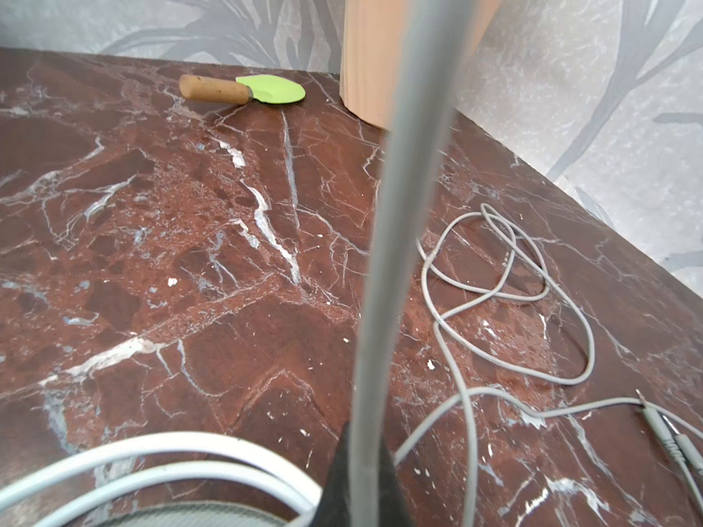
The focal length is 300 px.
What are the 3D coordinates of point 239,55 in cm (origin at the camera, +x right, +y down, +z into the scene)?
(-19.2, -33.4, 51.7)

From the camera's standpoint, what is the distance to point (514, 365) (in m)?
0.232

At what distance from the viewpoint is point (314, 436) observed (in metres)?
0.168

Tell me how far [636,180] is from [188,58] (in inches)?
28.07

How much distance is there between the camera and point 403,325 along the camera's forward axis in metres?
0.231

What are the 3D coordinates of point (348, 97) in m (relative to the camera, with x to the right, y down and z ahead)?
(-0.004, -0.228, 0.439)

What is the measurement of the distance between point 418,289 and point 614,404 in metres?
0.178

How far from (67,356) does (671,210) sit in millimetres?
663

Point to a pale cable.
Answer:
[396,255]

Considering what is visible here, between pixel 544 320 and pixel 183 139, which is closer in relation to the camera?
pixel 544 320

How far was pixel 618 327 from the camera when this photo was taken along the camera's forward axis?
0.975ft

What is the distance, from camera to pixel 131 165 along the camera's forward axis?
0.874 ft

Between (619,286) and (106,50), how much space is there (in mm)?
739

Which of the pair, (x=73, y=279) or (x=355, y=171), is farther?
(x=355, y=171)

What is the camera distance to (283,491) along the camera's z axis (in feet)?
0.441

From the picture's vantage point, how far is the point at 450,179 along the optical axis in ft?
1.316

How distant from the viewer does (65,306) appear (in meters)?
0.179

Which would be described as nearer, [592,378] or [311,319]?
[311,319]
